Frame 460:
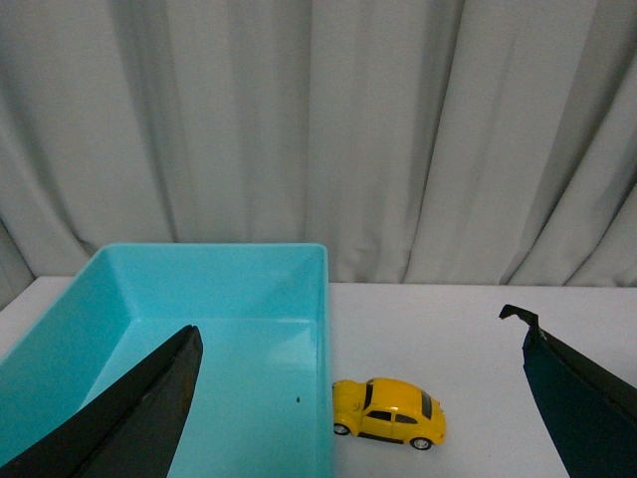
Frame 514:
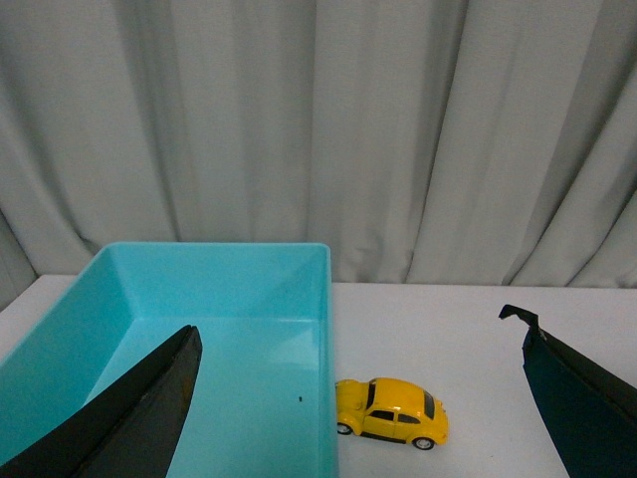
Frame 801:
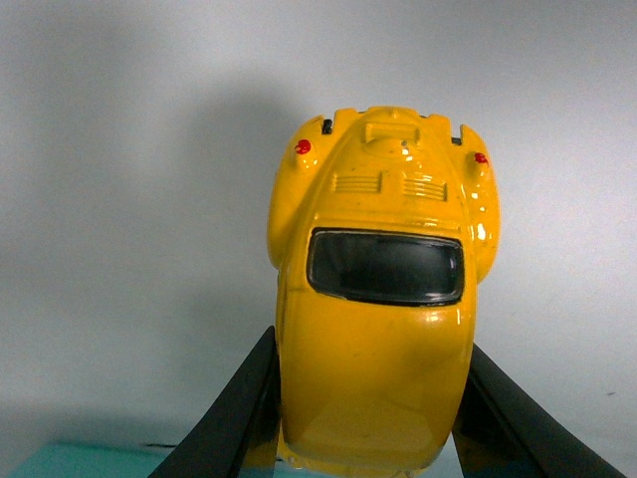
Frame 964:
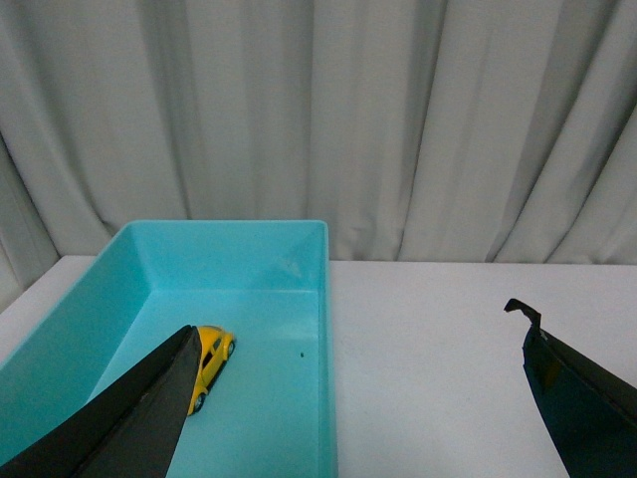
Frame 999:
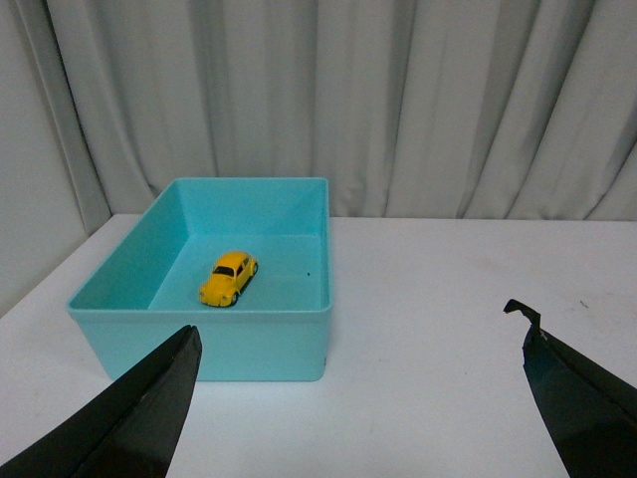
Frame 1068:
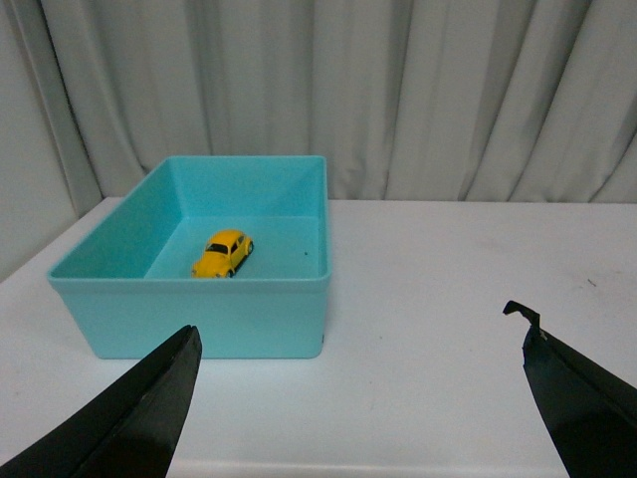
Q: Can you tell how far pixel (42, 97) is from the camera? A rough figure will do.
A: That's 22 inches.
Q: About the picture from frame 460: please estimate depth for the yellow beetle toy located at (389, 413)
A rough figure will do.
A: 13 inches or so.
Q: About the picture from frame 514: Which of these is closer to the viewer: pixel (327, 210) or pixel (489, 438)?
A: pixel (489, 438)
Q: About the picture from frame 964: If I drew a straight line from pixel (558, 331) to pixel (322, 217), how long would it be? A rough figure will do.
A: I get 12 inches.
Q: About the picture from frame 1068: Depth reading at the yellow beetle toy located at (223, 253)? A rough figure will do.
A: Close to 20 inches.
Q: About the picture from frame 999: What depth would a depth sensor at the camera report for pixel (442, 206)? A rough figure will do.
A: Roughly 27 inches.
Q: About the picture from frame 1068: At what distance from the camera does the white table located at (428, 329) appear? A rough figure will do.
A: The camera is 18 inches from the white table located at (428, 329).
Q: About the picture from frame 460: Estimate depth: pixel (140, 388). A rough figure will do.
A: Roughly 3 inches from the viewpoint.
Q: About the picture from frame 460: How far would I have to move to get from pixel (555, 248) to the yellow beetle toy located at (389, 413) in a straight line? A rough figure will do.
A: Just about 12 inches.
